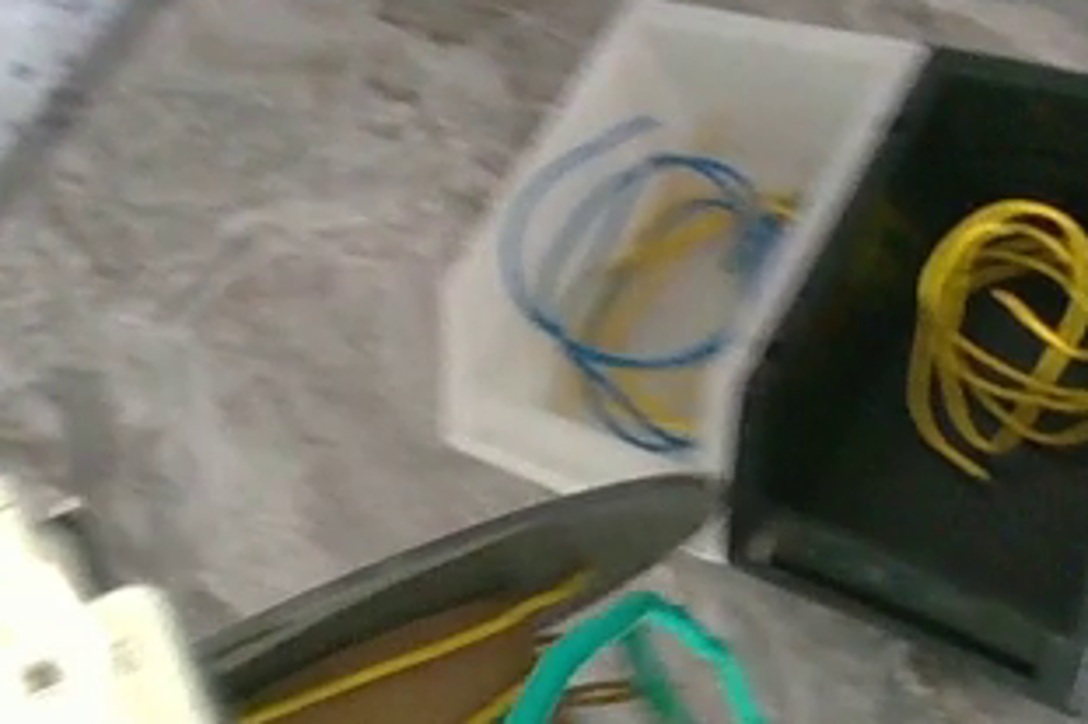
Q: In this picture, how far from the camera is the white box at pixel [792, 103], in m?
A: About 0.51 meters.
Q: How long is the white box at pixel [792, 103], in m?
A: Around 0.19 meters, longest side.
